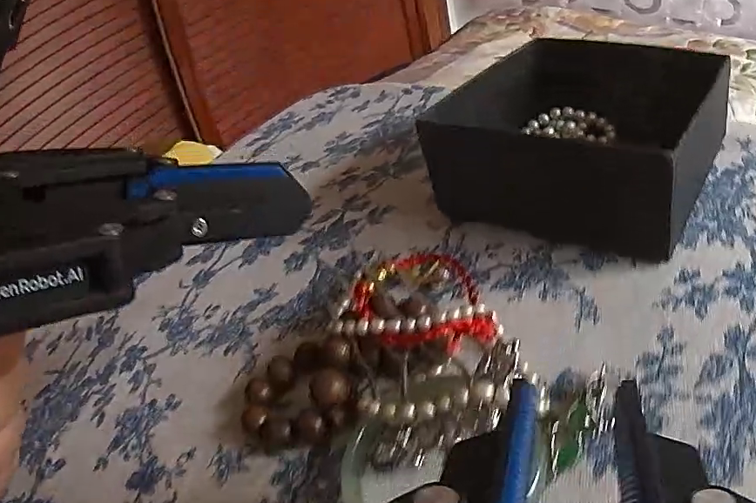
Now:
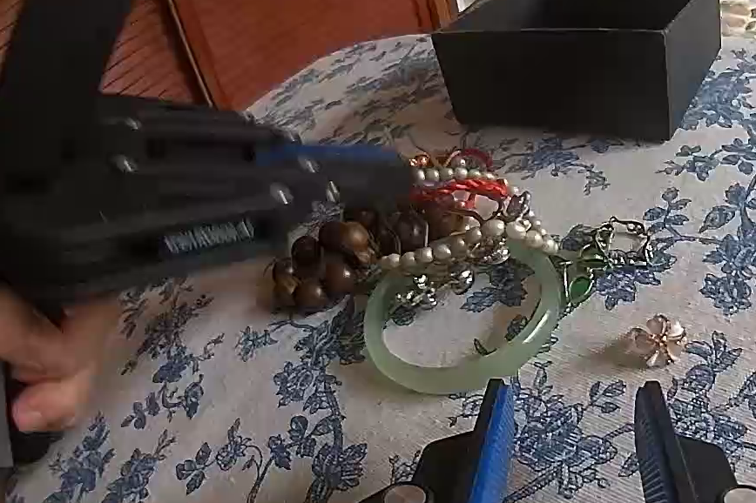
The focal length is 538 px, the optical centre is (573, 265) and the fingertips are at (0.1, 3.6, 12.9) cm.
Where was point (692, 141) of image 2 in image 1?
[692, 264]
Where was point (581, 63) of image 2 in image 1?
[579, 178]
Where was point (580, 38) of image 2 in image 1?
[580, 151]
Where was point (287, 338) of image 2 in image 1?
[262, 469]
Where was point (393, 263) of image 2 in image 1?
[372, 411]
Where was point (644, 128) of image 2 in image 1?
[641, 246]
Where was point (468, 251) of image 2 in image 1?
[454, 413]
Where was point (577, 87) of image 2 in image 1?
[572, 199]
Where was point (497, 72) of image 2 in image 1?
[487, 171]
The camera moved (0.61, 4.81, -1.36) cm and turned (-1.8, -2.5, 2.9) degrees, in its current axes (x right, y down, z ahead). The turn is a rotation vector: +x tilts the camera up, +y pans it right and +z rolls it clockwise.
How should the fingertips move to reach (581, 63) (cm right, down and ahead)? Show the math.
Match in image 1: (579, 178)
Lens distortion: too large to triangulate
Depth by eye ≈ 23.4 cm
Right of the camera ≈ 0.4 cm
Down from the camera ≈ -9.2 cm
From the fingertips = (right, down, depth) - fingertips = (0.4, -9.2, 23.4) - (0.1, 3.6, 12.9) = (0.3, -12.8, 10.5) cm
Would the fingertips close on that exact spot? no
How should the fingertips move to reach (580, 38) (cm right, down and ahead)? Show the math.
Match in image 1: (580, 151)
Lens distortion: too large to triangulate
Depth by eye ≈ 22.5 cm
Right of the camera ≈ 0.3 cm
Down from the camera ≈ -10.1 cm
From the fingertips = (right, down, depth) - fingertips = (0.3, -10.1, 22.5) - (0.1, 3.6, 12.9) = (0.2, -13.7, 9.6) cm
Would the fingertips close on that exact spot? no
